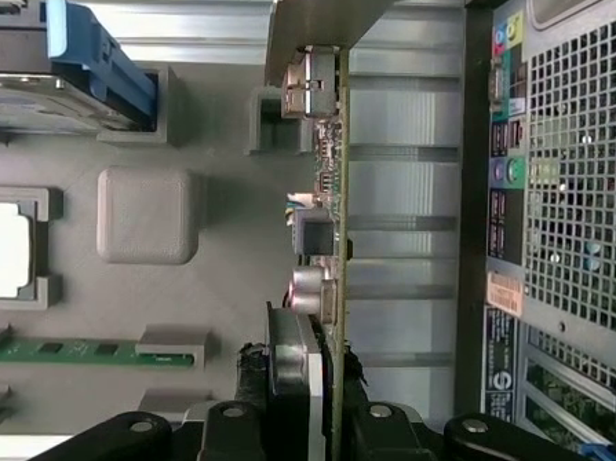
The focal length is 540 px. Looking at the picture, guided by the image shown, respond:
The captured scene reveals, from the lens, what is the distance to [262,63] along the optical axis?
296mm

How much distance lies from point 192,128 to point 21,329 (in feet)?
0.478

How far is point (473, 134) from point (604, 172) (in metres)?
0.098

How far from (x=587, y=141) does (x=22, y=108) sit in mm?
213

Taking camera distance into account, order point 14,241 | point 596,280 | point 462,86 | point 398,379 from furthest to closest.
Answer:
point 398,379
point 462,86
point 14,241
point 596,280

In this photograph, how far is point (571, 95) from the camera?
8.81 inches

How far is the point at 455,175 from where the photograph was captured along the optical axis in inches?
12.37

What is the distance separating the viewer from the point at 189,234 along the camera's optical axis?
160 mm

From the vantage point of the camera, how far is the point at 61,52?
0.132m

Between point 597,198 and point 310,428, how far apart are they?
151mm

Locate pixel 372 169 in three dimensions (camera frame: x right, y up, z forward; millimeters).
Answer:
(36, 35, 310)

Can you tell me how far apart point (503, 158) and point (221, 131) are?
0.487 feet

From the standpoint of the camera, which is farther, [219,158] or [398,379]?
[398,379]

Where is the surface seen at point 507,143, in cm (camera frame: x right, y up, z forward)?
(10.0, 4.4, 27.7)

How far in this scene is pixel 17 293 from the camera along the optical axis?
0.275 m

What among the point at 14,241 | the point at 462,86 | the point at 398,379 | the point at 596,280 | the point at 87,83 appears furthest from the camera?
the point at 398,379

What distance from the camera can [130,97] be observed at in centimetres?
21.2

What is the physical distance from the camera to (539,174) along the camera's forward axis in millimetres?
249

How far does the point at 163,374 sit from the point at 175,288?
0.049m

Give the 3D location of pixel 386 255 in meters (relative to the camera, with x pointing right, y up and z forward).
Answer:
(0.044, -0.014, 0.315)

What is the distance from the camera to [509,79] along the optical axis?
0.273 metres

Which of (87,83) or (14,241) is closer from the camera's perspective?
(87,83)
